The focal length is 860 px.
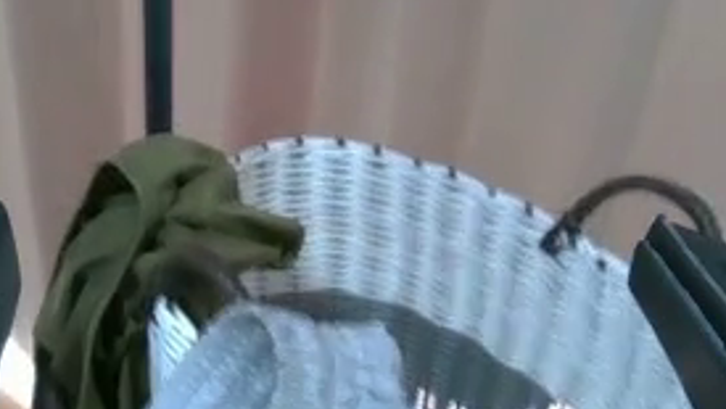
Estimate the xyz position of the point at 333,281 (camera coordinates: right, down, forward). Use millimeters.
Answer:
(-28, 69, 764)

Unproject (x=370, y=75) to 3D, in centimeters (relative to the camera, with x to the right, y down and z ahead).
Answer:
(0.5, -13.7, 94.6)

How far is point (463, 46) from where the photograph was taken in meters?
0.94

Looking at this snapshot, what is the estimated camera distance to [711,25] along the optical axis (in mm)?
967

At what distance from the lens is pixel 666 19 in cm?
95.5

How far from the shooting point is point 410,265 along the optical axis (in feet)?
2.44

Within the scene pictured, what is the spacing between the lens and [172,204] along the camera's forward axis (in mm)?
496

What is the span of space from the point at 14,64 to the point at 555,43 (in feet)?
1.88

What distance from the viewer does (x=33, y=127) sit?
929mm

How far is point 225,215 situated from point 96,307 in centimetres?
9.5

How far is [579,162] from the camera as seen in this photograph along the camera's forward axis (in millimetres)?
1039

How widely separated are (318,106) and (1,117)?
0.35 metres

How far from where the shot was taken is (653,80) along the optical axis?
39.09 inches

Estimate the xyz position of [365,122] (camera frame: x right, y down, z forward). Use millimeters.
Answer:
(-1, -89, 973)

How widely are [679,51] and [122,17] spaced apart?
0.59 metres

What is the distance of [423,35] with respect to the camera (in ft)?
3.06
